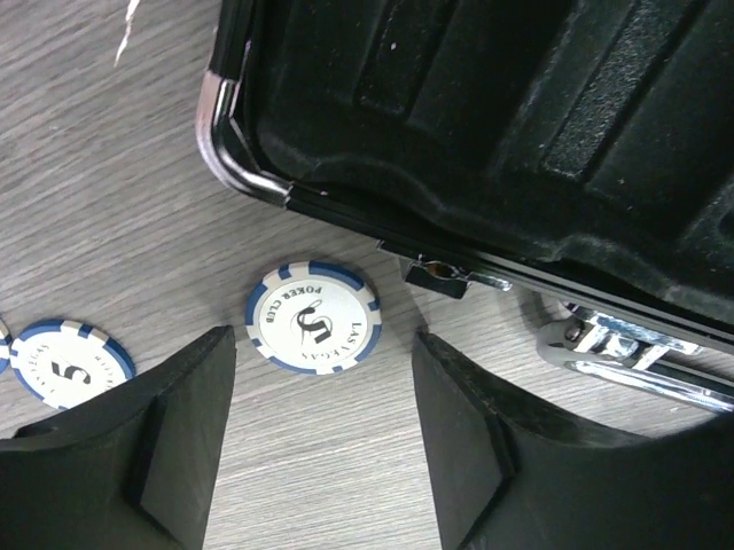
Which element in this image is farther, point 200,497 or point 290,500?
point 290,500

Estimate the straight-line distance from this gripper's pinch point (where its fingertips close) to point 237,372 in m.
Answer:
0.033

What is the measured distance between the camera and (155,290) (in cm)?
14.1

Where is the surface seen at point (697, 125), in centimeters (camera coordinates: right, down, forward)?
(6.4, -2.9, 10.0)

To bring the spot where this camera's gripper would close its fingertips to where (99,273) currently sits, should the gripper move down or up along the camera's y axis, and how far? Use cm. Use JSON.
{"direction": "up", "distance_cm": 1.9}

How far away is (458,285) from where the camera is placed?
0.100 m

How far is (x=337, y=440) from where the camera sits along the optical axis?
6.98 inches

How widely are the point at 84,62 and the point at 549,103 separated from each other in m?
0.101

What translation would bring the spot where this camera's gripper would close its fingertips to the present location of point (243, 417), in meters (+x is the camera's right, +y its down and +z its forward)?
(-0.029, 0.031, 0.022)

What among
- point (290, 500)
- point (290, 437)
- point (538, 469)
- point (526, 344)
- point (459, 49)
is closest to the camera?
point (538, 469)

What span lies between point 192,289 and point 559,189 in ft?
0.326

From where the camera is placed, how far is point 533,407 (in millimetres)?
87

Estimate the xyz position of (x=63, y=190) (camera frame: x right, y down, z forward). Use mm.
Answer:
(-79, -22, 123)

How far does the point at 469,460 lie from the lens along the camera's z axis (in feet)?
0.292

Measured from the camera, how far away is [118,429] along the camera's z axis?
70 millimetres

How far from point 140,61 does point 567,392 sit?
0.155 metres

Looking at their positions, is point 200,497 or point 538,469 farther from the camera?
point 200,497

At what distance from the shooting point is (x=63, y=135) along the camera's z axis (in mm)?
115

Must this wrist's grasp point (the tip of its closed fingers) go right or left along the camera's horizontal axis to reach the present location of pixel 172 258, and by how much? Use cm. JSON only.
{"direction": "left", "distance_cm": 4.0}

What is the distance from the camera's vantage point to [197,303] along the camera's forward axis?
0.143 m

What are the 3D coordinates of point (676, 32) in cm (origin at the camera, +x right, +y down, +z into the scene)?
(5.8, -4.6, 9.8)

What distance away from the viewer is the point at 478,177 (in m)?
0.095

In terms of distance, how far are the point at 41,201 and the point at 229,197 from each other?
50 millimetres

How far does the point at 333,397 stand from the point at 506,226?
10.0 centimetres

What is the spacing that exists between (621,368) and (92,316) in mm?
158

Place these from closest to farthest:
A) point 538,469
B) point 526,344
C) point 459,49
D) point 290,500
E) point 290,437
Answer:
1. point 538,469
2. point 459,49
3. point 526,344
4. point 290,437
5. point 290,500

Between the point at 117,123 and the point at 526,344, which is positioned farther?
the point at 526,344
